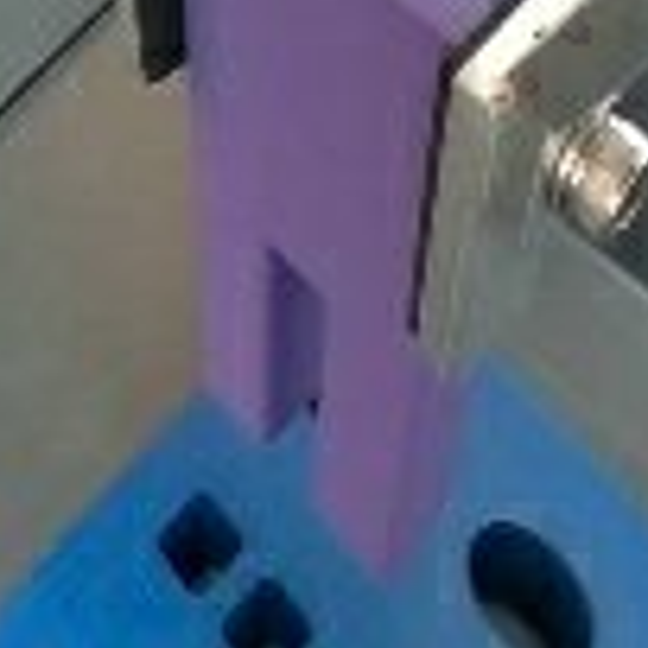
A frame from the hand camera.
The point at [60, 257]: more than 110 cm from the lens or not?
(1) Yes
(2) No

2

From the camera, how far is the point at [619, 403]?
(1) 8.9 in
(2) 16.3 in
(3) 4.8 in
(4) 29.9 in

2

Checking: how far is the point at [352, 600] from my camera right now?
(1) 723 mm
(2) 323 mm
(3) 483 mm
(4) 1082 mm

2

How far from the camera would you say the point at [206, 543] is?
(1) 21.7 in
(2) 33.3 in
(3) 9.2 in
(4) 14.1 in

4

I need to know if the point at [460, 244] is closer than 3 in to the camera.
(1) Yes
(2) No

2

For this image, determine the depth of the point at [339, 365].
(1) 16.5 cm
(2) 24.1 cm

1

